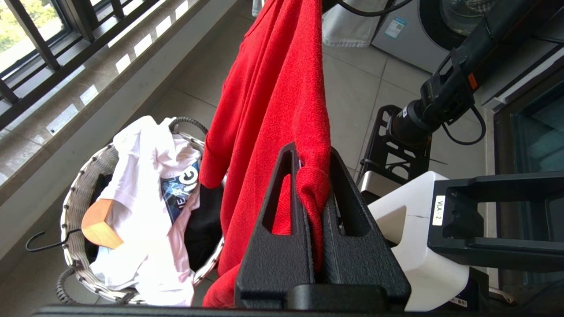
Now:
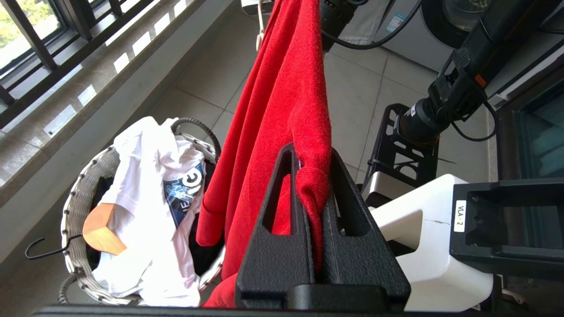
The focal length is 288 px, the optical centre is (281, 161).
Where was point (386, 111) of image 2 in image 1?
[379, 112]
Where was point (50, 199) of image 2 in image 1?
[52, 195]
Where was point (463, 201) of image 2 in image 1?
[443, 197]
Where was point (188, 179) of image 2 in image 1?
[185, 177]
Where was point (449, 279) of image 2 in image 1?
[427, 271]
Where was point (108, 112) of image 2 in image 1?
[109, 112]
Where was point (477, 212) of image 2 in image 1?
[455, 207]
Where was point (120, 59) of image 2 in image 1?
[122, 60]
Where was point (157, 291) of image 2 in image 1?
[152, 285]
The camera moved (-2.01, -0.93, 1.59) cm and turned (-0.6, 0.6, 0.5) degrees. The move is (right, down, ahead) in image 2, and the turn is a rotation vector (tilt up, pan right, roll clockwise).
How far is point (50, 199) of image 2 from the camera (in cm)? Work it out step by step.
Same point in image 1: (52, 195)
Lens distortion: small
With the camera's turn undone = (52, 195) rotated by (0.6, -0.6, -0.5) degrees = (48, 194)
Disparity in y = 194 - 199 = -5 px, too small to triangulate
Estimated depth ≈ 76.3 cm
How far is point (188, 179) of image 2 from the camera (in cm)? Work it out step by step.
Same point in image 1: (185, 177)
Lens distortion: small
With the camera's turn undone = (185, 177) rotated by (0.6, -0.6, -0.5) degrees = (182, 175)
Disparity in x = 182 - 188 = -6 px, too small to triangulate
Estimated depth ≈ 67.0 cm
